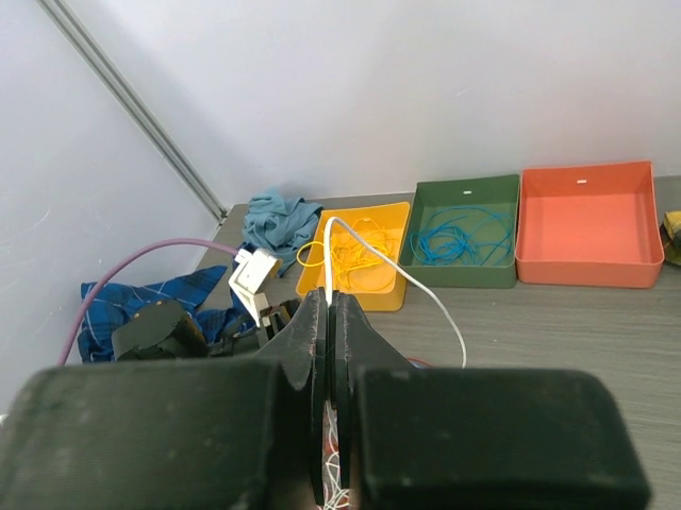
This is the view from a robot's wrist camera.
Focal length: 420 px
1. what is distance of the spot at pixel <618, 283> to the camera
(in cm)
58.0 centimetres.
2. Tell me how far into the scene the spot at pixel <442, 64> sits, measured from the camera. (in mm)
641 millimetres.
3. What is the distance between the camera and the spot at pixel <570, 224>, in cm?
68.3 centimetres.
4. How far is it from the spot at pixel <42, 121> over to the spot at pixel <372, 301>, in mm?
676 millimetres.
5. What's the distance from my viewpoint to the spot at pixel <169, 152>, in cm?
97.2 centimetres.
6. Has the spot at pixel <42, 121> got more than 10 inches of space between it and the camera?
Yes.
